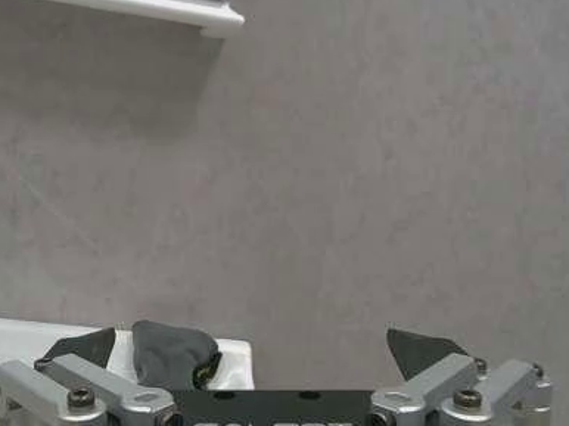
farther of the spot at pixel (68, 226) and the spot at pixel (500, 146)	the spot at pixel (500, 146)
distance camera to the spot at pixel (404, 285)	76.5 cm
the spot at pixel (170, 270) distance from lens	68.8 cm
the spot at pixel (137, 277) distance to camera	68.0 cm
